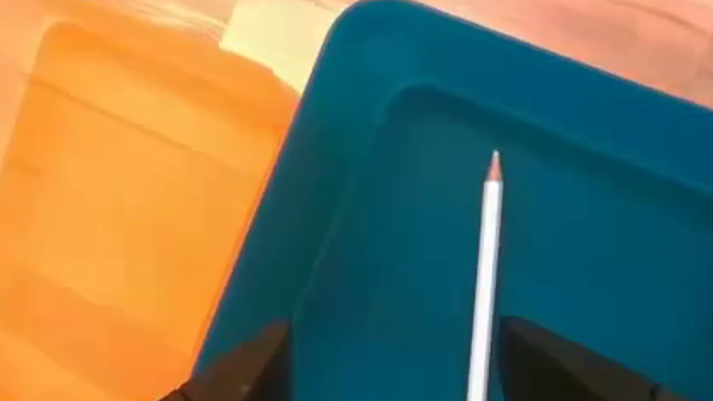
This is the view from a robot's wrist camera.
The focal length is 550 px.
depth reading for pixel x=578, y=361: 0.082m
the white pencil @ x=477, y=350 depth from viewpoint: 0.227m
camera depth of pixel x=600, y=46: 0.223m
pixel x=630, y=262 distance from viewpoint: 0.216m
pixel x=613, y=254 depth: 0.217m
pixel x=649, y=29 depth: 0.219m
